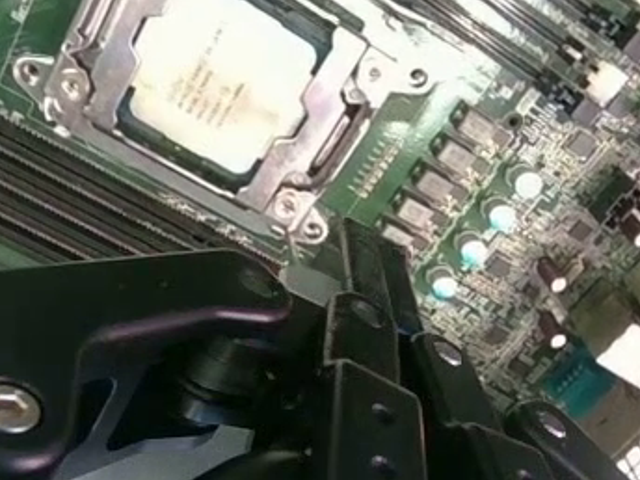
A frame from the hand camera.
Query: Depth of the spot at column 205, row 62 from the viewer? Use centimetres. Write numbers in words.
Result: twenty-one centimetres
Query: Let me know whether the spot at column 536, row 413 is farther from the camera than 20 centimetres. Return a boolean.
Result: false
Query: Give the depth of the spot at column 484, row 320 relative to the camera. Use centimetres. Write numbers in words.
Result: twenty-six centimetres
